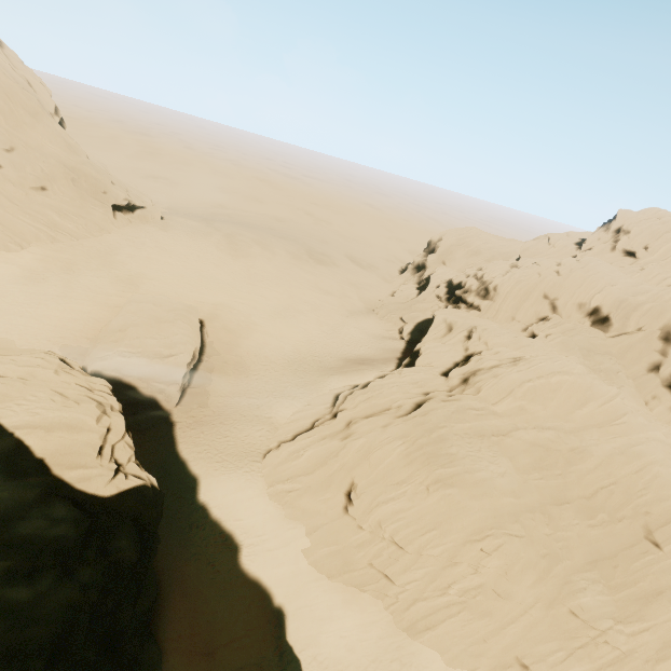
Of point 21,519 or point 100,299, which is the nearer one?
point 21,519

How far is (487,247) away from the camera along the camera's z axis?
6671cm

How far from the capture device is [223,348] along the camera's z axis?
36.7m

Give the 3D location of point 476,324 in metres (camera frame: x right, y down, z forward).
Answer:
(15.81, -1.28, 38.66)

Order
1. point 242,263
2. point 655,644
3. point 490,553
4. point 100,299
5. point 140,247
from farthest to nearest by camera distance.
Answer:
point 242,263
point 140,247
point 100,299
point 655,644
point 490,553

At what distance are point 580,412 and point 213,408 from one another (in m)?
30.1

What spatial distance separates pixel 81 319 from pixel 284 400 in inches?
805

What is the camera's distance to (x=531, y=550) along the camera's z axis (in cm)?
2046

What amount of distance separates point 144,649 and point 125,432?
10354 millimetres

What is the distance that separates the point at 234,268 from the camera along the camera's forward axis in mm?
46987

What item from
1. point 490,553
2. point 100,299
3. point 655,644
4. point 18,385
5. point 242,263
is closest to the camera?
point 18,385

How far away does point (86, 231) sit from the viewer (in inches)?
1601

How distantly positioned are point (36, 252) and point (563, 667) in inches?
2182

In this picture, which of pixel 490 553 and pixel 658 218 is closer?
pixel 490 553

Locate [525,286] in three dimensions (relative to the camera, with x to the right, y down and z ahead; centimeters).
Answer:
(2279, -588, 4118)

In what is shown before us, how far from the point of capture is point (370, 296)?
63.3 meters

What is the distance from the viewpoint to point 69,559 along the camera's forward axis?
13034 millimetres

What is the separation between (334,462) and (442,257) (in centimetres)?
5421

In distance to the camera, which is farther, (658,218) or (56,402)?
(658,218)

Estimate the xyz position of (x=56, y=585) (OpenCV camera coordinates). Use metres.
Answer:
(-9.89, 8.86, 12.32)

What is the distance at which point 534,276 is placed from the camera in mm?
41109

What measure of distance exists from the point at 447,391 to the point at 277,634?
1998cm

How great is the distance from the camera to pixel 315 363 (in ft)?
132
